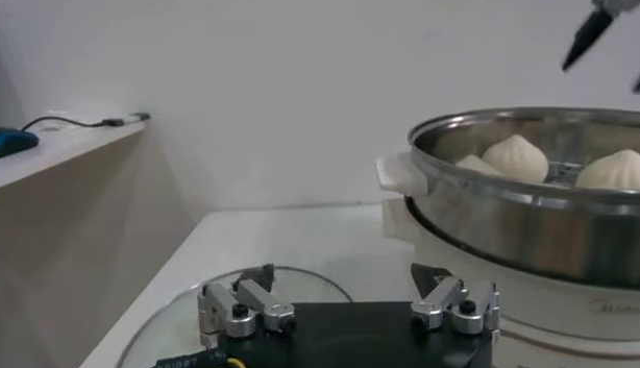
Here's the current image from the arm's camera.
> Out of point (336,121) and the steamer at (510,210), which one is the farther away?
point (336,121)
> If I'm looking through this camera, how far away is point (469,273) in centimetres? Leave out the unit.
30
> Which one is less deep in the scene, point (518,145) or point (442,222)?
point (442,222)
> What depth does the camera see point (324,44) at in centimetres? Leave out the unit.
62
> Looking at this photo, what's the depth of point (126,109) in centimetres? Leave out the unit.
69
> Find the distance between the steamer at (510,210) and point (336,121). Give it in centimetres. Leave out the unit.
46
